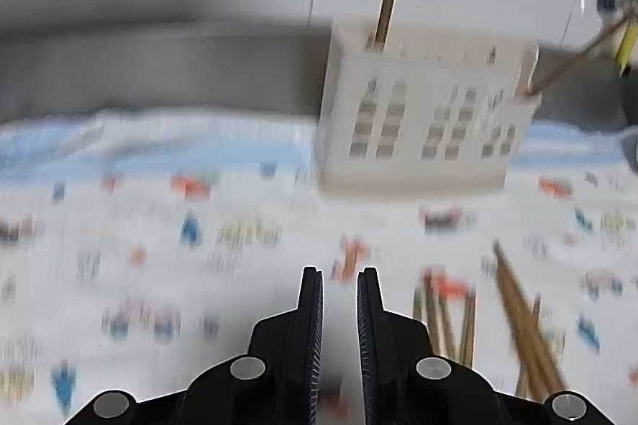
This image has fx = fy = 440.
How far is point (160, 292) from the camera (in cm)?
28.2
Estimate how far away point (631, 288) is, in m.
0.34
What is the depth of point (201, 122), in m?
0.41
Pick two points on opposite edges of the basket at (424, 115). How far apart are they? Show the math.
Real size ≈ 15.0 cm
Edge pixels: (420, 194), (437, 28)
Size in the image = √((437 − 420)² + (194 − 28)²) = 167 px
